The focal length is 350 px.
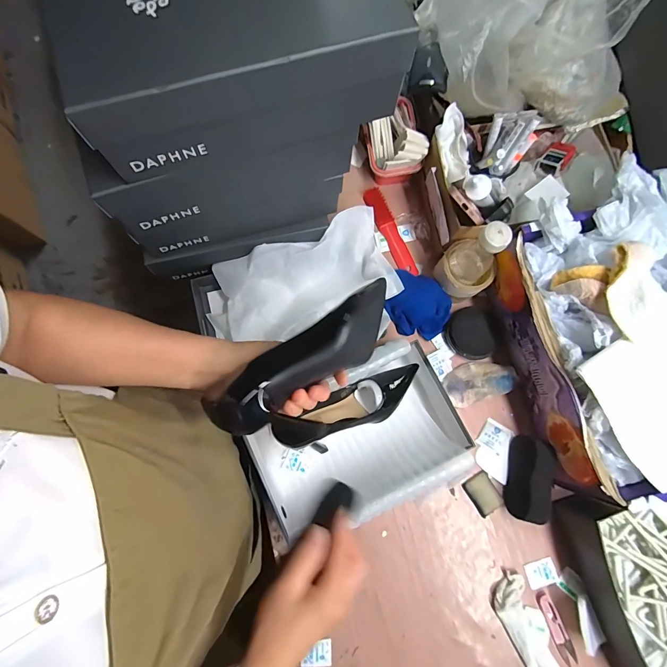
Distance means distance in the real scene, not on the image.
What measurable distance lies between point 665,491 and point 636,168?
1.430 feet

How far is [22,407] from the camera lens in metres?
0.207

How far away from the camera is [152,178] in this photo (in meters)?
0.369

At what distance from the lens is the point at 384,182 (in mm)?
692

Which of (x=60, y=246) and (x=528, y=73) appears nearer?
(x=528, y=73)

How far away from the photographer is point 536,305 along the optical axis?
20.10 inches

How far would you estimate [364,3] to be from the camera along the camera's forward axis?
1.074 ft

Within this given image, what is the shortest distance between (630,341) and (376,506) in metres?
0.388

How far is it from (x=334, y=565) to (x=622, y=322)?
1.474ft

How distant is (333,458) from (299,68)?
515 millimetres

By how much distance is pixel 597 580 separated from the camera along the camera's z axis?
529mm

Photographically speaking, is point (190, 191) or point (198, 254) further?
point (198, 254)

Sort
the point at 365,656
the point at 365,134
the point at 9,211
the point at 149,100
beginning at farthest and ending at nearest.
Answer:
the point at 9,211
the point at 365,134
the point at 365,656
the point at 149,100

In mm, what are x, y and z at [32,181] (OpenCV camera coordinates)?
(-1084, -546, 1277)

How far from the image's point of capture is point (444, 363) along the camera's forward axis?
24.53 inches

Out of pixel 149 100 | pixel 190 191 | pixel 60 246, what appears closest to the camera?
pixel 149 100

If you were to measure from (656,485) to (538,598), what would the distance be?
261 mm

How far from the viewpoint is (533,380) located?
1.857 ft

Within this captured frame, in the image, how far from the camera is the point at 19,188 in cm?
123.5

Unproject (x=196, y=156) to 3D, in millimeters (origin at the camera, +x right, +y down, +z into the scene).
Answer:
(-140, -180, 362)

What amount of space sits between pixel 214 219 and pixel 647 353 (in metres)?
0.592

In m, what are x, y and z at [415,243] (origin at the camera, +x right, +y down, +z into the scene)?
(0.157, -0.173, 0.681)

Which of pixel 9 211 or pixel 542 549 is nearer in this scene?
pixel 542 549
